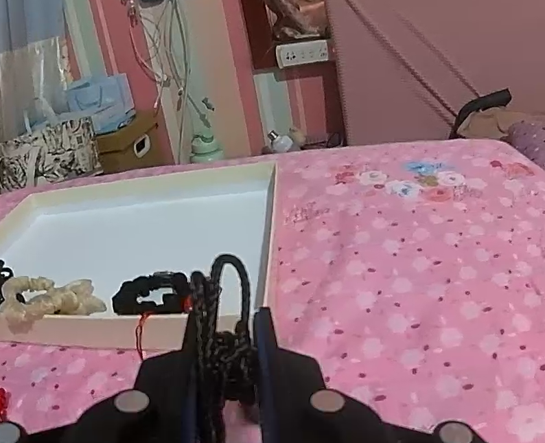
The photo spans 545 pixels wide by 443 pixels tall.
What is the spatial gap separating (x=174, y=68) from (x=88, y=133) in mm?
369

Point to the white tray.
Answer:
[263,233]

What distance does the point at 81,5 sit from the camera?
1043mm

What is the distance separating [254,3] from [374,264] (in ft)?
3.136

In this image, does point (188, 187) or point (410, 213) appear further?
point (188, 187)

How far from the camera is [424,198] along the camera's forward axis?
39.8 cm

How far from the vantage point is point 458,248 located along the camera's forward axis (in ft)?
1.062

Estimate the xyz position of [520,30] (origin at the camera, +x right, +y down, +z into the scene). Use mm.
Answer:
(696, -508, 932)

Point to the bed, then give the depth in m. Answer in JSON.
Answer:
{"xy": [466, 275], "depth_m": 0.294}

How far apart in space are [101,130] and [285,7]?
0.578 meters

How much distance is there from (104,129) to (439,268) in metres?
0.917

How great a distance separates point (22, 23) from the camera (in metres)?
0.922

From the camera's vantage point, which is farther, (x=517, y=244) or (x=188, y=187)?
(x=188, y=187)

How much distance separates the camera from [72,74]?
1.152 m

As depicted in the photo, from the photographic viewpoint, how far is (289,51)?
107.3cm

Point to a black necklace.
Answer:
(222,344)

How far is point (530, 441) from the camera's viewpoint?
173 millimetres

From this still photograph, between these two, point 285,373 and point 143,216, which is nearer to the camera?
point 285,373

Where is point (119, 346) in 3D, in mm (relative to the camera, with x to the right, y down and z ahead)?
(-107, 90, 280)

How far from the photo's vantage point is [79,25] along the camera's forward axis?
107.3 cm
